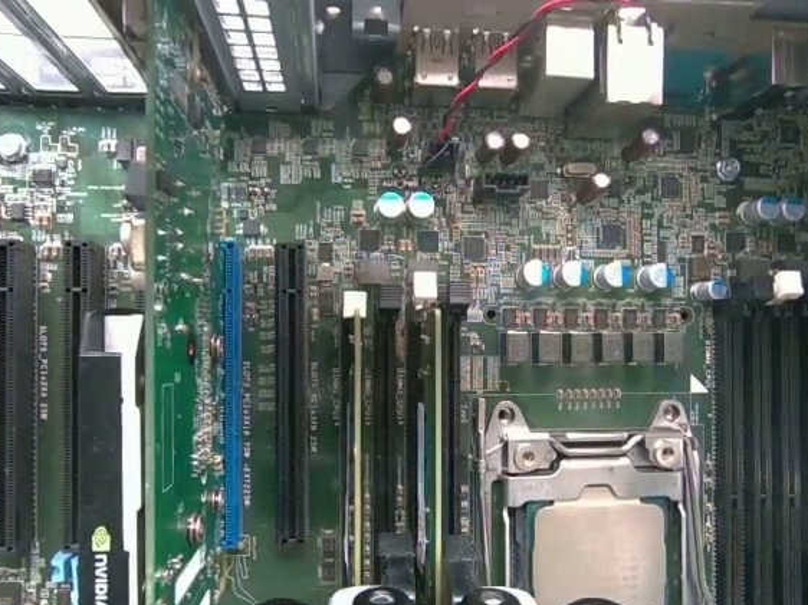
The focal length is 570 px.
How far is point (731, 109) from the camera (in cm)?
18.7
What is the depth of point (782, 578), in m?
0.189
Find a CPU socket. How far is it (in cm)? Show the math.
Pixel: (597, 522)
Edges: (480, 517), (700, 517)
Size in the image = 700 − 480 = 220 px
True size ≈ 7.3 cm
Depth = focal length × true size / size in the image = 570 × 7.3 / 220 = 18.9 cm
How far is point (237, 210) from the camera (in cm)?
17.6
